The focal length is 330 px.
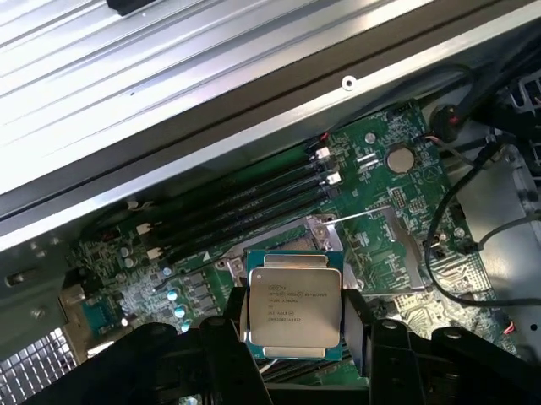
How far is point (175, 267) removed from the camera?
0.887 ft

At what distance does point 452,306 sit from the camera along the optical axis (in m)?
0.261

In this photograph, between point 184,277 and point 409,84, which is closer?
point 409,84

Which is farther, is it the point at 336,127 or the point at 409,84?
the point at 336,127

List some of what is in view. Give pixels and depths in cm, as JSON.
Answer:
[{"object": "socket", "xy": [296, 240], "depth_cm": 26.0}, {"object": "coin battery", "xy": [399, 159], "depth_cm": 25.2}, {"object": "case wall", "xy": [254, 118], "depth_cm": 11.1}, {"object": "cpu", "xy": [295, 306], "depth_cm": 14.2}]

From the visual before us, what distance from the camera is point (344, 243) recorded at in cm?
26.2

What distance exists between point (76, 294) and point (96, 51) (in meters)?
0.206

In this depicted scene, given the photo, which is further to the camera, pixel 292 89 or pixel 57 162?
pixel 57 162

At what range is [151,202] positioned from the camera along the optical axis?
256 millimetres

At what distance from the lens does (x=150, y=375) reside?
3.67 inches

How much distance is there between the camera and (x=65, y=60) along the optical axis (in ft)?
0.953

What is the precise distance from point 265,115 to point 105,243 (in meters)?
0.220

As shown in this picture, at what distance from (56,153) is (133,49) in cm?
11.6

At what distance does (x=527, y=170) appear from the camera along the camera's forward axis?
0.261 meters

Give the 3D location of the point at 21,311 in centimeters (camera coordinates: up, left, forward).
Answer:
(-6.2, 14.5, 19.2)

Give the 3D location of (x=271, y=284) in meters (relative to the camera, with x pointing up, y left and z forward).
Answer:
(-0.034, -0.001, 0.143)

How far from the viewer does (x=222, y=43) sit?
28.3cm

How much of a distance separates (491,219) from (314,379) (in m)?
0.195
